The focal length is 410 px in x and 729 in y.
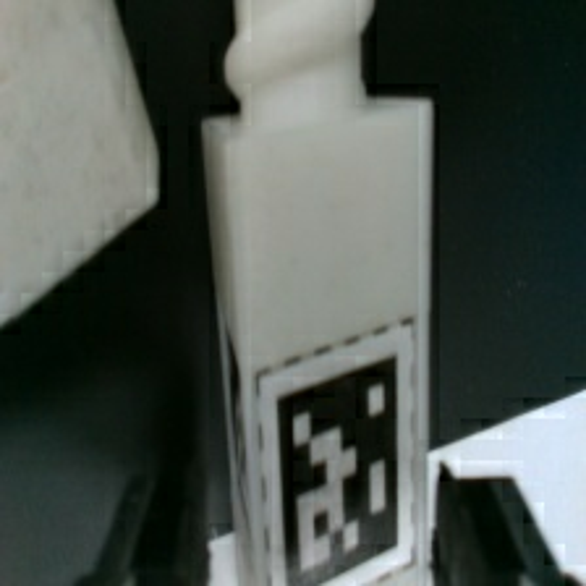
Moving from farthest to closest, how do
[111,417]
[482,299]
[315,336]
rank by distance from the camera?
[482,299] > [111,417] > [315,336]

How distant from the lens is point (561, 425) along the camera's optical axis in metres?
0.12

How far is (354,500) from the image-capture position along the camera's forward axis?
0.07 m

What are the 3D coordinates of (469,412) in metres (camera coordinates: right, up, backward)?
(0.046, -0.018, -0.109)

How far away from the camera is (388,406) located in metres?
0.07

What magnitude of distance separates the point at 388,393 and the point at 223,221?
30 mm

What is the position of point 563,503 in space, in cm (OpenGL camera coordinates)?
(8.1, -3.7, -12.6)

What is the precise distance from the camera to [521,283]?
0.11m

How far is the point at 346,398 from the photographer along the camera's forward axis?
0.208 ft

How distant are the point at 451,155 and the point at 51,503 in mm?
95

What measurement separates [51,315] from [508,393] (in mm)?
110

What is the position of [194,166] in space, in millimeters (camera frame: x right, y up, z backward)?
(-20, 13, -80)

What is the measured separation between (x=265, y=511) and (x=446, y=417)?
0.06 meters

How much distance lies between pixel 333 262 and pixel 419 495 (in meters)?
0.03

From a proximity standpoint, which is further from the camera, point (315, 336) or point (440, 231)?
point (440, 231)

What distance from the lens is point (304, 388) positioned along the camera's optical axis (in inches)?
2.40

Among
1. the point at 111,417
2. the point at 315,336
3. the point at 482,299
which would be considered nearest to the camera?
the point at 315,336

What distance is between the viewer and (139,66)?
74 mm

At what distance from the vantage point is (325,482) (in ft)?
0.21

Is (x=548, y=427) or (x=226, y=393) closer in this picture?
(x=226, y=393)

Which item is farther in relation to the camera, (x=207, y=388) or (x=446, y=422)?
(x=446, y=422)

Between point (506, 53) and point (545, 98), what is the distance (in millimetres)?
14

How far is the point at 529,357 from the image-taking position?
0.372 ft
